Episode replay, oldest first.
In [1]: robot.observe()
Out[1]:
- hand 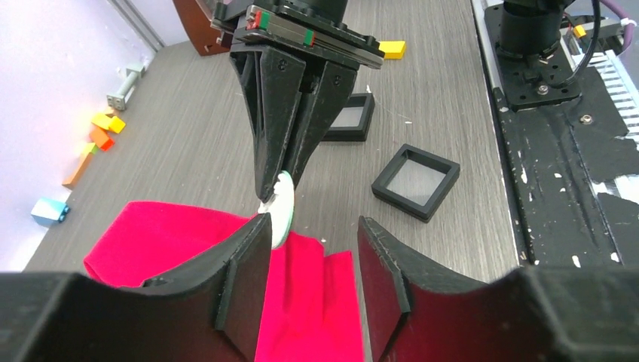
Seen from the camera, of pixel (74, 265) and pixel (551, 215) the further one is pixel (74, 265).
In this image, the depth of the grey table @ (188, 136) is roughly 56.7 cm.
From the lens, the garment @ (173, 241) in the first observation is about 27.4 cm away.
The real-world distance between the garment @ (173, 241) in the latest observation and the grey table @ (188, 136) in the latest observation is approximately 33.8 cm.
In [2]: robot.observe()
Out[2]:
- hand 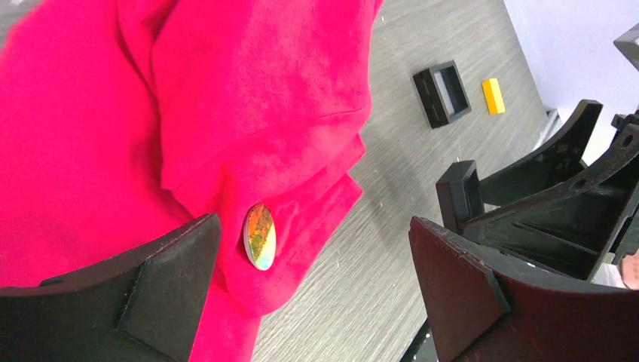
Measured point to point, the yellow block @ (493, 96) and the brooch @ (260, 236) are 43.3 cm apart.
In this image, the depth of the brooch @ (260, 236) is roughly 20.5 cm.
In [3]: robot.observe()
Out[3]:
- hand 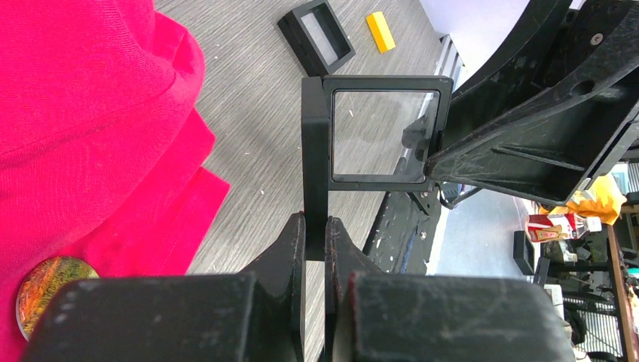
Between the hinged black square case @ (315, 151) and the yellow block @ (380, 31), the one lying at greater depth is the yellow block.
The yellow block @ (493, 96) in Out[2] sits 47.9 cm from the camera.
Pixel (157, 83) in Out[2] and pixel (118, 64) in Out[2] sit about 2.4 cm from each other.
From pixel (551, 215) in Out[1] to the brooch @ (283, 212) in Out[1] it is 27.0 cm.
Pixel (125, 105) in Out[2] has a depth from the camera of 17.2 cm.
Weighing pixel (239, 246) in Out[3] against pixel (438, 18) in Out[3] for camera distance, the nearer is pixel (239, 246) in Out[3].
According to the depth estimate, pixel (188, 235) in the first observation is 28.3 cm from the camera.
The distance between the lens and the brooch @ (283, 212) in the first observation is 16.8 cm.
